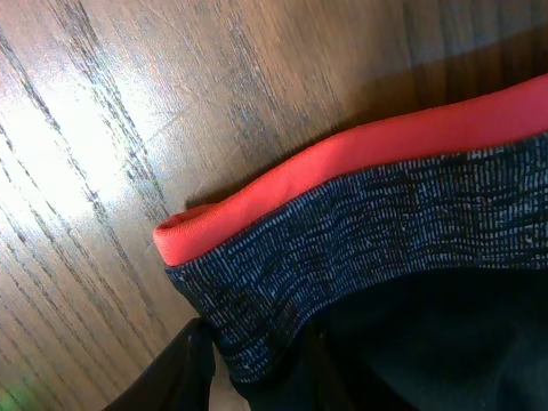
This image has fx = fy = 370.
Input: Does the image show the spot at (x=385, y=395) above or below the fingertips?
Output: In the image, the spot at (x=385, y=395) is below the fingertips.
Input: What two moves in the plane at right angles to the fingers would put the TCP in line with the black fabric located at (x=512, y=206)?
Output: For the TCP to aim directly at the black fabric located at (x=512, y=206), the required in-plane correction is 65 mm right and 31 mm up.
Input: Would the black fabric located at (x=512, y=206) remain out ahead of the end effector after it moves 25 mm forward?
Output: no
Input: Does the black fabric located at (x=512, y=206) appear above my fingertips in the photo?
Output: Yes.
